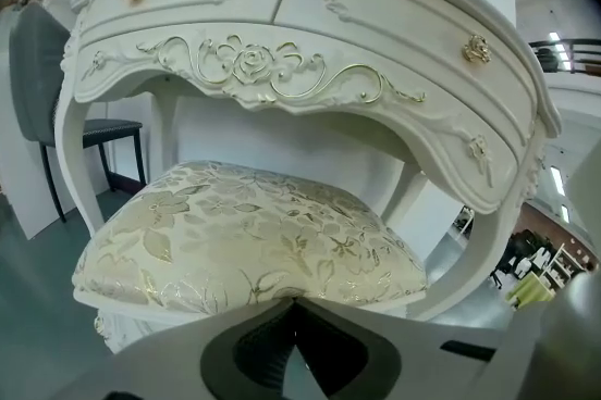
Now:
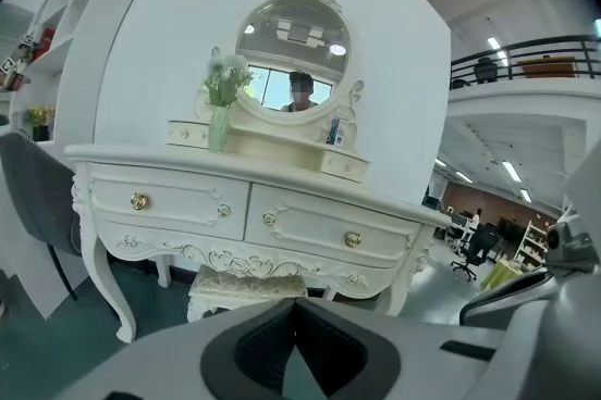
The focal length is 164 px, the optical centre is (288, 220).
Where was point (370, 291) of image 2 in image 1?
[488, 200]
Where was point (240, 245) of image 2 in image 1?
[264, 29]
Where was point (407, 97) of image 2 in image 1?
out of view
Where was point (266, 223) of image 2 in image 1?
out of view
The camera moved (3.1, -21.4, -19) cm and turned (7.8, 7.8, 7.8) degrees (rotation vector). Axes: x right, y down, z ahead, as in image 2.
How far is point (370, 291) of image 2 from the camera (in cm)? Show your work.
Match in image 1: (488, 200)
Lens distortion: too large to triangulate
Depth: about 35.8 cm
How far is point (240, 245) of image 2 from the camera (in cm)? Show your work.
Match in image 1: (264, 29)
Lens distortion: too large to triangulate
Depth: about 31.1 cm
